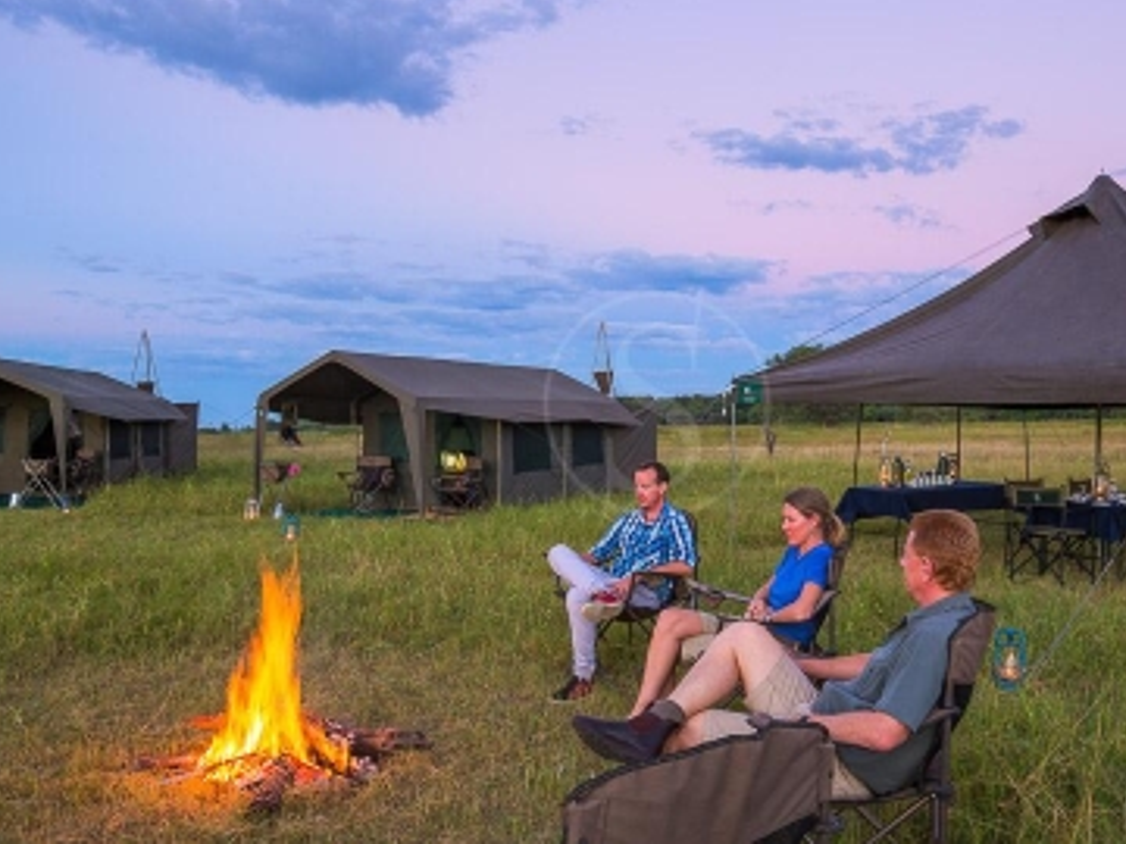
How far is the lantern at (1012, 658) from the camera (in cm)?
446.5
